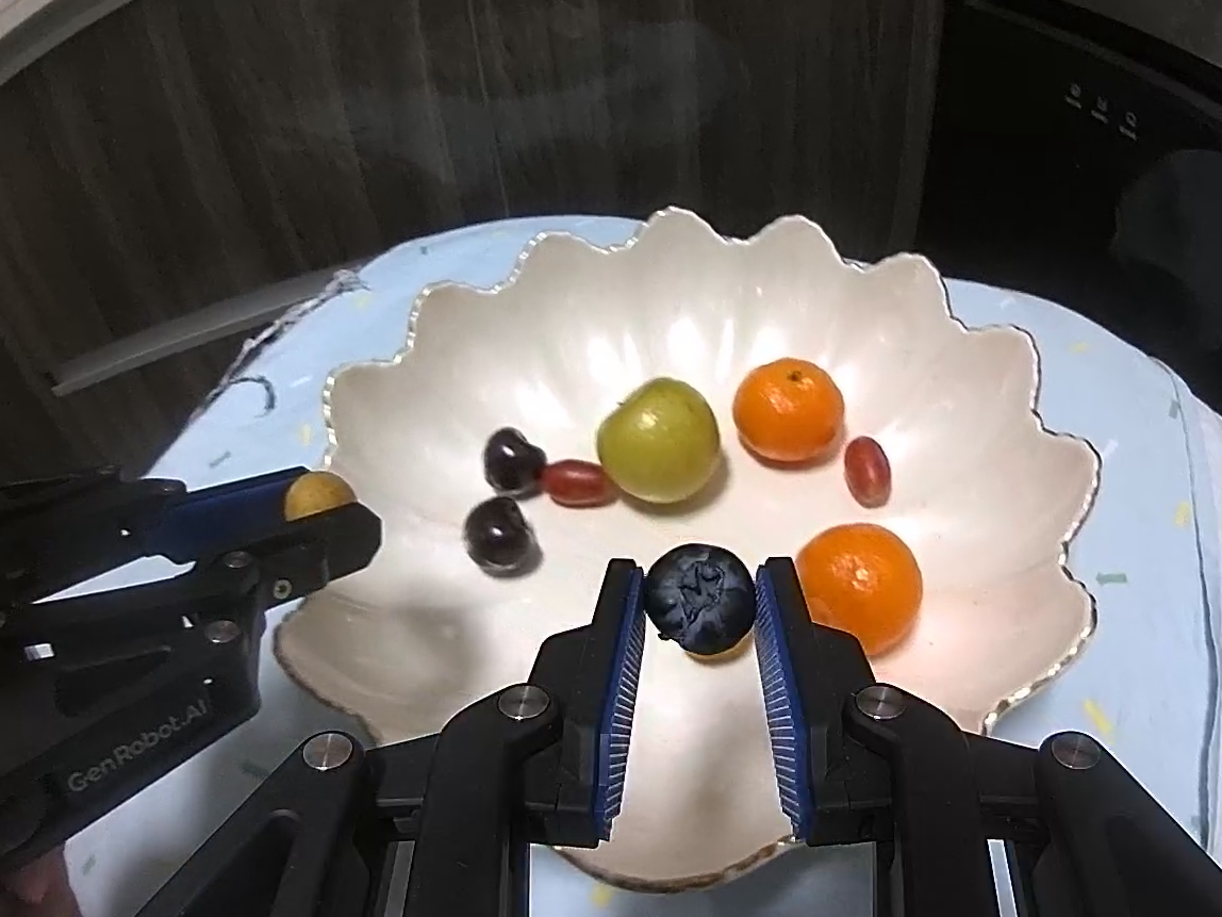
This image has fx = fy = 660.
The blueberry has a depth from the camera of 11 cm.
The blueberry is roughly 2 cm across.
